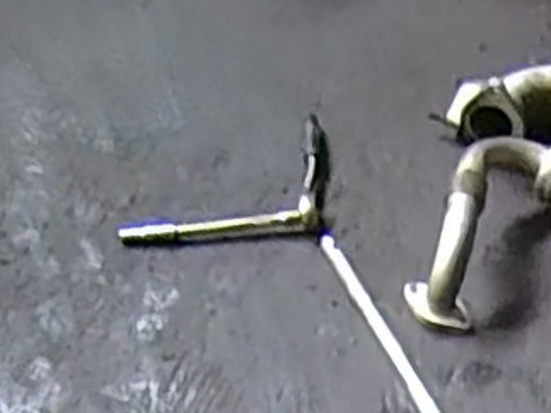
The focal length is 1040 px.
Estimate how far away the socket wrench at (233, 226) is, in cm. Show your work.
Edges: (124, 245), (321, 126)
True size parallel to the image plane ~ 26.6 cm
Apparent size = sqrt((321 - 124)**2 + (245 - 126)**2) = 230 px
Depth = focal length * true size / apparent size = 1040 * 26.6 / 230 = 120.3 cm
